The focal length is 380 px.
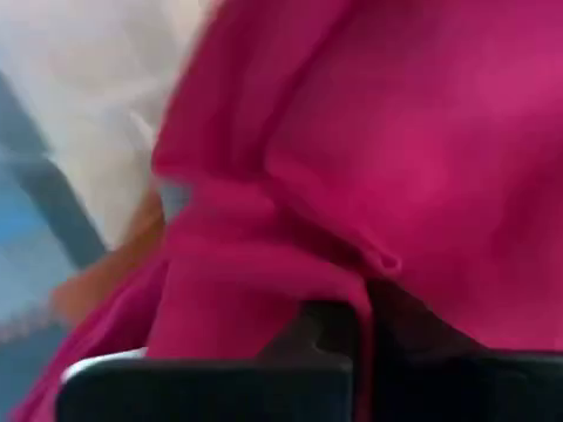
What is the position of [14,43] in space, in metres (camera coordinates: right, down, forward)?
(-0.129, -0.081, 0.196)

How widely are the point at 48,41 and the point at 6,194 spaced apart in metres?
0.089

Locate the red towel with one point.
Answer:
(372, 264)

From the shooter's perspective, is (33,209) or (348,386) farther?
(33,209)

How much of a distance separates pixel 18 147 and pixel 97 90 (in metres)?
0.057

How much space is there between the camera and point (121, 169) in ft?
0.704

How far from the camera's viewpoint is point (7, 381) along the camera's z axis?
0.883ft

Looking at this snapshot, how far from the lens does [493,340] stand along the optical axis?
105 mm

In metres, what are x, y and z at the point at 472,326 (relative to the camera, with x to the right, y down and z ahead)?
(0.056, 0.034, 0.106)

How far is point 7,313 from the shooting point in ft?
0.825

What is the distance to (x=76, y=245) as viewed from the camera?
0.762 ft

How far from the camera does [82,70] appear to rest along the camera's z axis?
0.197m

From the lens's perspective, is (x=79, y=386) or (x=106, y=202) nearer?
(x=79, y=386)

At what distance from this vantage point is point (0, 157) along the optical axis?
0.218 metres

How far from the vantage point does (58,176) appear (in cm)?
21.9

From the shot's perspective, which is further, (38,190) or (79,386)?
(38,190)

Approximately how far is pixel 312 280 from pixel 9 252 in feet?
0.735

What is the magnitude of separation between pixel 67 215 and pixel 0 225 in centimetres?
4.0
